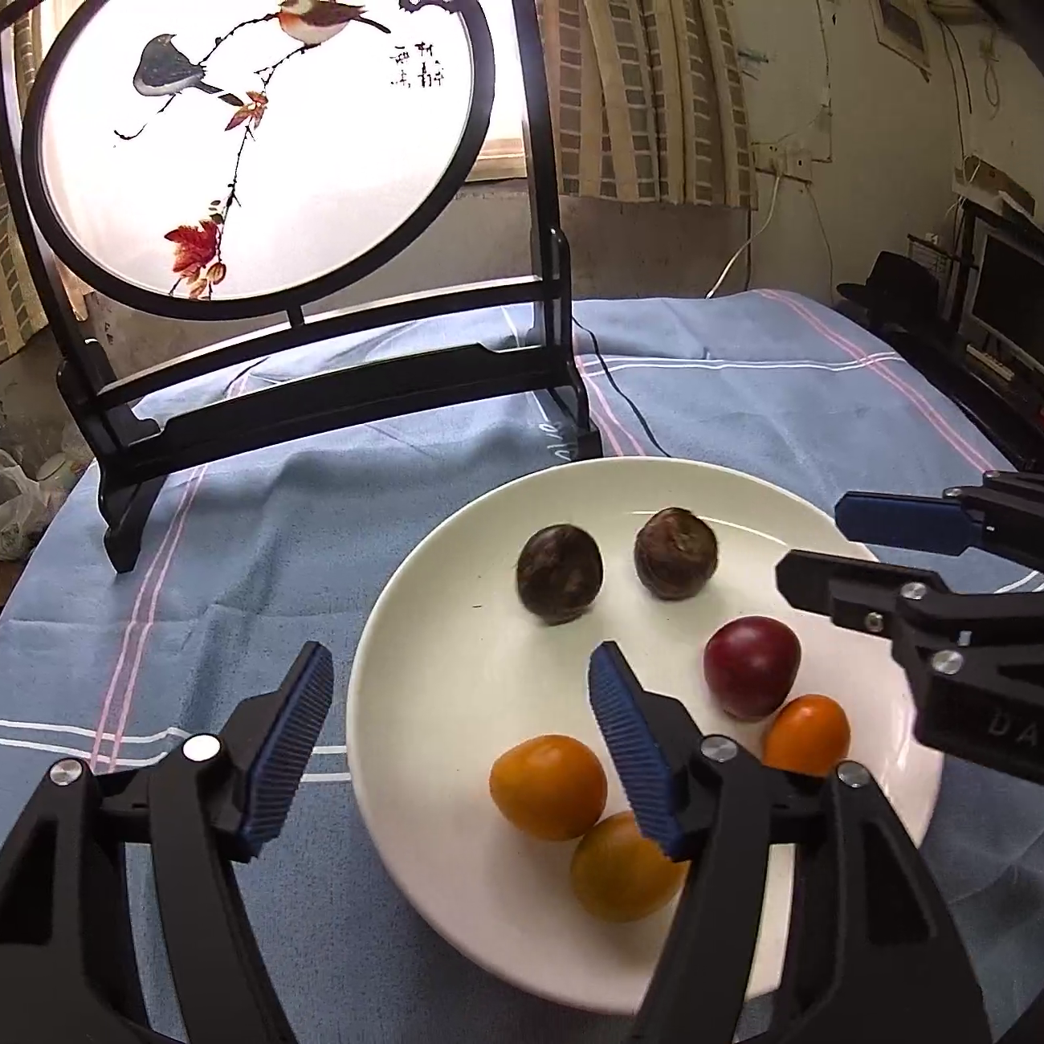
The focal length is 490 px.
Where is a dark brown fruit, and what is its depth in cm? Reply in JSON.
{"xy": [557, 567], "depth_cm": 19.8}
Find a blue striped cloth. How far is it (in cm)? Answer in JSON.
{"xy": [272, 548], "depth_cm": 28.1}
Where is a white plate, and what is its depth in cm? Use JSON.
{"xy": [459, 675], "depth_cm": 20.4}
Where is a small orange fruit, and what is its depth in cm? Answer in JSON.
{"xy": [548, 788], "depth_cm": 13.6}
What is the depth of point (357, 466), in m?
0.339
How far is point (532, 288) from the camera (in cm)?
29.4
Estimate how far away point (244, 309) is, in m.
0.269
